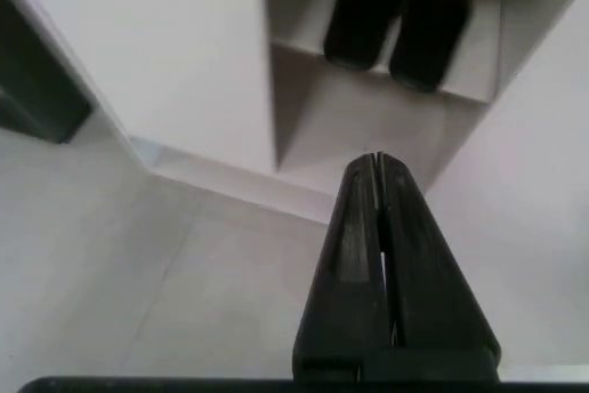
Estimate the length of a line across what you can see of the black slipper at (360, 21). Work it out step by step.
Actual size ≈ 8.5 cm
Opposite edges: (333, 15), (389, 28)
Size in the image = √((389 − 333)² + (28 − 15)²) = 57 px
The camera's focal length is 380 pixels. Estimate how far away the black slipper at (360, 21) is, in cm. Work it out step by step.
Depth = focal length × actual size ÷ size in the image = 380 × 8.5 ÷ 57 = 56.7 cm
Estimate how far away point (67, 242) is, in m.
0.77
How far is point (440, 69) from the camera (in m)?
0.51
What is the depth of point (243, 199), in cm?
87.1
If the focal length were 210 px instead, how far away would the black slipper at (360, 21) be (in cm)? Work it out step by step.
Depth = focal length × actual size ÷ size in the image = 210 × 8.5 ÷ 57 = 31.3 cm
